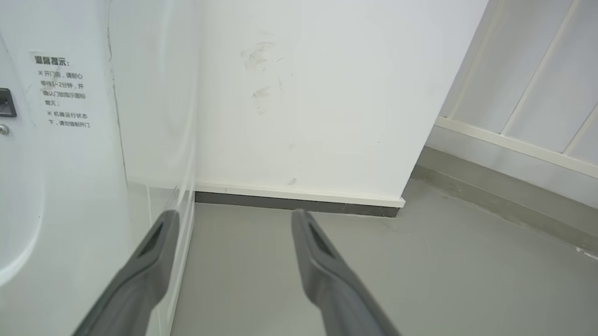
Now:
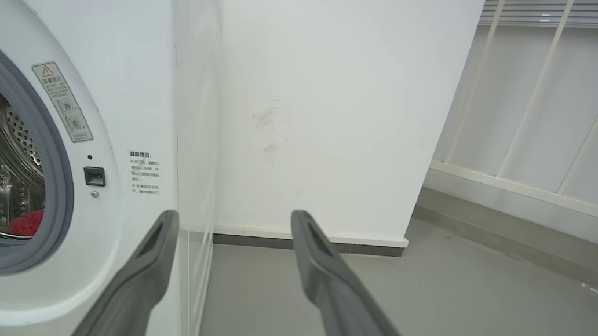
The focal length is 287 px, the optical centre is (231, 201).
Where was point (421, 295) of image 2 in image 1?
[415, 258]
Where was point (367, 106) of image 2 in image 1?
[374, 44]
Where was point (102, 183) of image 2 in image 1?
[11, 113]
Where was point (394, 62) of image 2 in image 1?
out of view
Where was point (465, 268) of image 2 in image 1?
[461, 230]
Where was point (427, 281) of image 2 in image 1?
[422, 244]
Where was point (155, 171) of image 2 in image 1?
[77, 89]
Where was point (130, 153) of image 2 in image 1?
[36, 59]
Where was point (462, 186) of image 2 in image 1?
[463, 144]
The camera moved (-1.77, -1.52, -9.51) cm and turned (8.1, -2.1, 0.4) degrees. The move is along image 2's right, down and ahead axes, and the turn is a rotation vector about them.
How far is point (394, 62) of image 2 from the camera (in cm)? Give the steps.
Same point in image 1: out of view, so can't triangulate
Depth by eye: about 78.8 cm
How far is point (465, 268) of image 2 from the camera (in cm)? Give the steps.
Same point in image 1: (461, 230)
Lens distortion: too large to triangulate
Depth by eye: about 101.1 cm
